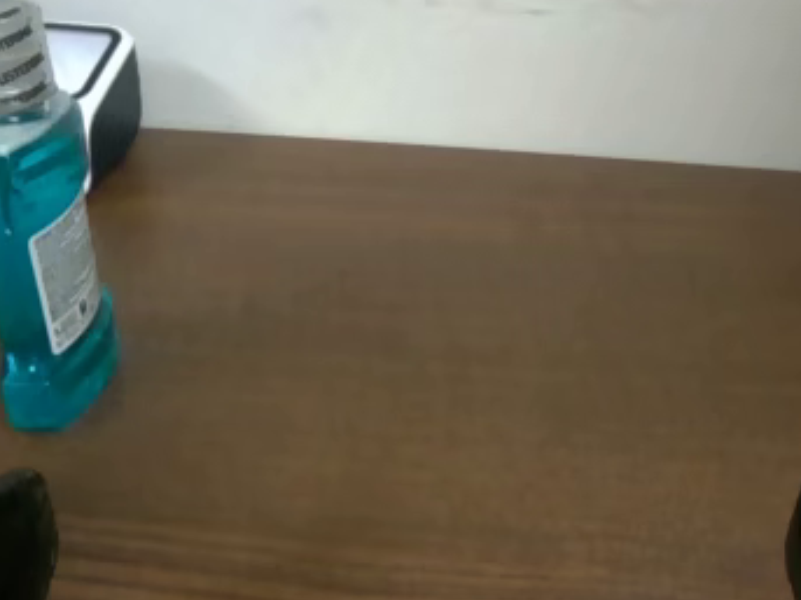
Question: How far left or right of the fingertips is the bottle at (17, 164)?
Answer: Roughly 145 millimetres left.

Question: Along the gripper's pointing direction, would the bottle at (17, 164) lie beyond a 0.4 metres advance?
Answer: nope

